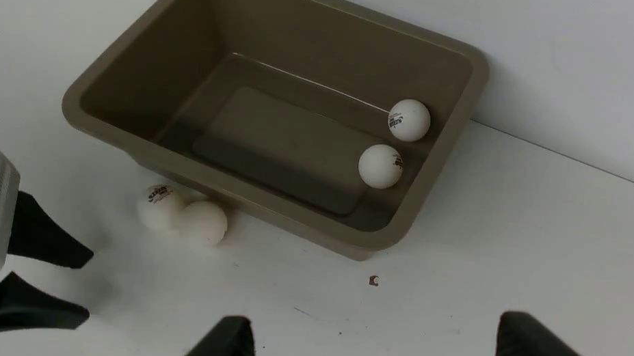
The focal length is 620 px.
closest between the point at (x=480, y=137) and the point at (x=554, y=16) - The point at (x=554, y=16)
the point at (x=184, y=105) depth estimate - 636 millimeters
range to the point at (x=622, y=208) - 557 millimeters
